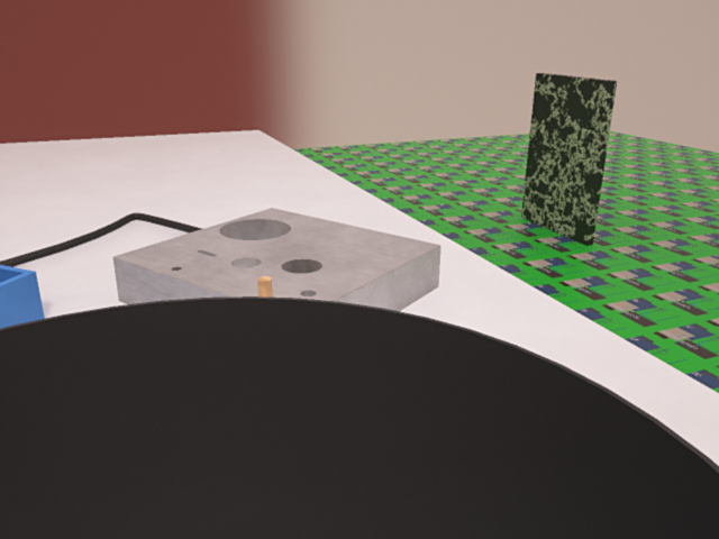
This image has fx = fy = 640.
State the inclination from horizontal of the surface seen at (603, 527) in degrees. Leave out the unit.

84

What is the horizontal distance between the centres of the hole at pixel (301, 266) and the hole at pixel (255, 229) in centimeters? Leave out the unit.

9

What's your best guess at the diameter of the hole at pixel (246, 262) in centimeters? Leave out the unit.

2

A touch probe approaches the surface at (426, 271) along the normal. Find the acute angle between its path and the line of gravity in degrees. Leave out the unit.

90

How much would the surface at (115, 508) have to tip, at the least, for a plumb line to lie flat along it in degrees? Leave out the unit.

16

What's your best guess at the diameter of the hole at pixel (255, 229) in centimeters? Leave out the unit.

5

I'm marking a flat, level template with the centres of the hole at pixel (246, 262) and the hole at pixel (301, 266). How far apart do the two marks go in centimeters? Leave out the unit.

4

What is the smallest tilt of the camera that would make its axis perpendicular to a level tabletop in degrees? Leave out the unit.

69

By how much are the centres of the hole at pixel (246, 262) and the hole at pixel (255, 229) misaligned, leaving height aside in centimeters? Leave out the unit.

7

